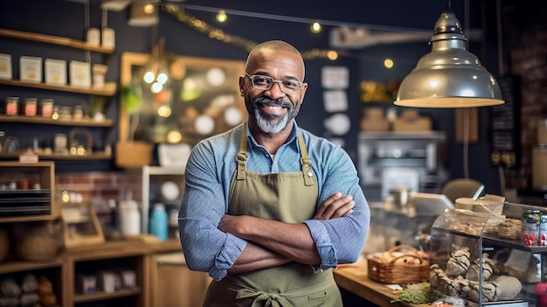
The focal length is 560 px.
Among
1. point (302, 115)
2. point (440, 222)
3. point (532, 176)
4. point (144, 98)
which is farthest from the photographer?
point (302, 115)

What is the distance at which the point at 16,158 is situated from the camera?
4.41 metres

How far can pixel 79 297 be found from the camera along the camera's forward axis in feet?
14.1

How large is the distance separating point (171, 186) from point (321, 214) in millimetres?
3014

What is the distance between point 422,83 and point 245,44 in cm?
327

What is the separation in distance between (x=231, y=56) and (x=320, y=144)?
138 inches

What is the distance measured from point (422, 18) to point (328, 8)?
854 millimetres

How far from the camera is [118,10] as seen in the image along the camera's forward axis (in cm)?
509

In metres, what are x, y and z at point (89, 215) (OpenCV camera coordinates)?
(-1.52, 0.51, 4.61)

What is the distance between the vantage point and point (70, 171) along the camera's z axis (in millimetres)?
4828

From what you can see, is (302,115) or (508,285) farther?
(302,115)

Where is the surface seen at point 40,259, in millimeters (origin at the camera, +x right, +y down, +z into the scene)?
(-1694, 769, 4051)

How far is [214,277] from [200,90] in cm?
362

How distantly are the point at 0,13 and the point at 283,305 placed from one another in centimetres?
370

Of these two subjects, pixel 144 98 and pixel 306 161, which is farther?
pixel 144 98

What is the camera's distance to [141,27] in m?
5.24

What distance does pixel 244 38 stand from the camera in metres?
5.84

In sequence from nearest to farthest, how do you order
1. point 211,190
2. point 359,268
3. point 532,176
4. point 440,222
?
point 211,190 → point 440,222 → point 359,268 → point 532,176

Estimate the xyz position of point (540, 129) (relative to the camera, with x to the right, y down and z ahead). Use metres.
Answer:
(1.99, -0.18, 4.14)

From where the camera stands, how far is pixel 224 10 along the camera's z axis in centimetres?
409

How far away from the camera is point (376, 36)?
7691 mm

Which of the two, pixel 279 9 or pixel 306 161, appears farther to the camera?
pixel 279 9

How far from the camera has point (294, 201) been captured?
2.31 meters
